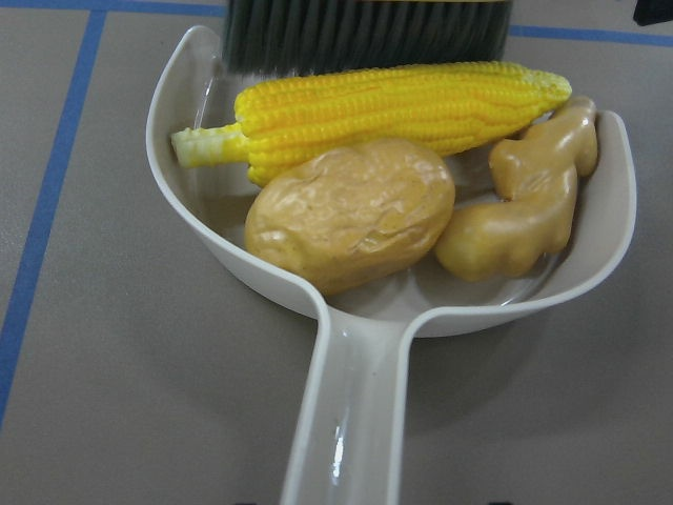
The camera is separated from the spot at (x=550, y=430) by 21.8 cm.
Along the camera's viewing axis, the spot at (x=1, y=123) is 26.0 cm out.
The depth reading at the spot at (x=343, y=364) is 16.7 cm.
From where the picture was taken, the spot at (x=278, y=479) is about 20.1 cm away.
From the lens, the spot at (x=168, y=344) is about 22.0 cm away.
